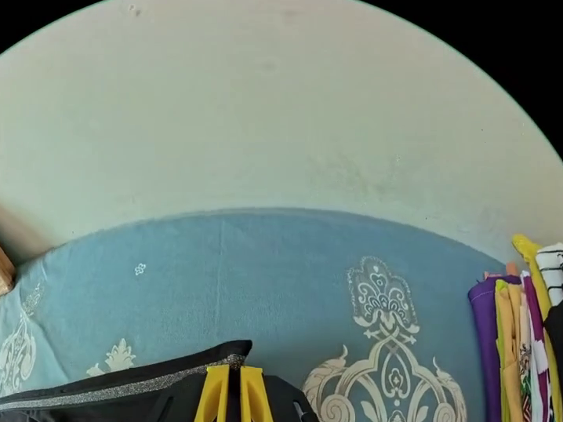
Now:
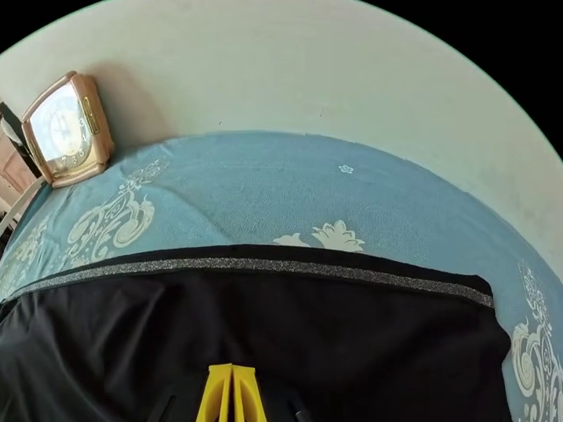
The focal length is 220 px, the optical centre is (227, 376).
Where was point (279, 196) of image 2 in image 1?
[92, 325]
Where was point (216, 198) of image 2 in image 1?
[62, 334]
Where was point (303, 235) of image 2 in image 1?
[100, 364]
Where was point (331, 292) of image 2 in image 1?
[110, 410]
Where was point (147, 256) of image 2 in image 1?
[33, 397]
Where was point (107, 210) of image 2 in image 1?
[15, 340]
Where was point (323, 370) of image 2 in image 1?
out of view
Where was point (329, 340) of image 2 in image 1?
out of view
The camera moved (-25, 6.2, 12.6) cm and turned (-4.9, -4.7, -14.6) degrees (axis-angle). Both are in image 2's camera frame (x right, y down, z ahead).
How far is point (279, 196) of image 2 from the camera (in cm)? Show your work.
In image 1: (92, 325)
Lens distortion: too large to triangulate
Depth ~ 23.1 cm
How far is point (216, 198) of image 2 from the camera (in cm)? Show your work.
In image 1: (62, 334)
Lens distortion: too large to triangulate
Depth ~ 25.6 cm
